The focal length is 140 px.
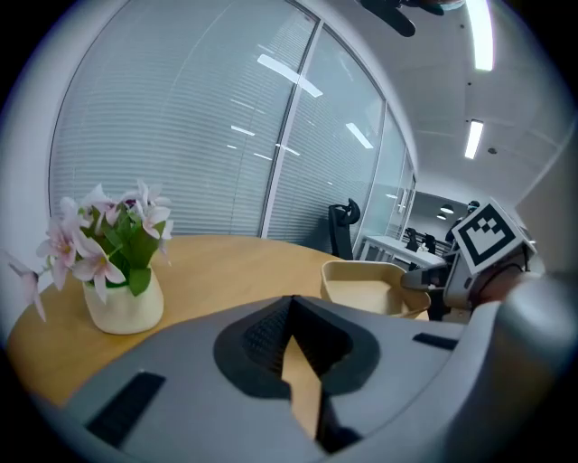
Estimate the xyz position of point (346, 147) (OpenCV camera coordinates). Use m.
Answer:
(0.409, -0.622, 0.873)

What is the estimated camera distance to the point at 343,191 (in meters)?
1.014

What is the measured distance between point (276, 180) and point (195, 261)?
1.704ft

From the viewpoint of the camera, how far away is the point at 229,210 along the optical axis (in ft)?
1.945

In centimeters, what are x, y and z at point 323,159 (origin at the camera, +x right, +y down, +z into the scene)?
(21.0, -46.2, 79.6)

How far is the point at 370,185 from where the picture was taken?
124.0cm

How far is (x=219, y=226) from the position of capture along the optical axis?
1.927 ft

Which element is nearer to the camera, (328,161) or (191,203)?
(191,203)

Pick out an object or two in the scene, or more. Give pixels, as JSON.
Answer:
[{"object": "container", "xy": [367, 284]}]

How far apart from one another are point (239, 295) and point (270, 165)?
0.591 m

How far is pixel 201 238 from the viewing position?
46.3 cm

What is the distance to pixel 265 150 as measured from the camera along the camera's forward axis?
0.586 meters

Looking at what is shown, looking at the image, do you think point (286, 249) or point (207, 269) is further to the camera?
point (286, 249)

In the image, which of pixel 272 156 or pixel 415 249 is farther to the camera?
pixel 415 249

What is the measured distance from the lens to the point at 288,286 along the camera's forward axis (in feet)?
1.085

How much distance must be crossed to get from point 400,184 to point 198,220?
8.931 feet

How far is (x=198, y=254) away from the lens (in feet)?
1.157

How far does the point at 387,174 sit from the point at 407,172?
1.229 meters
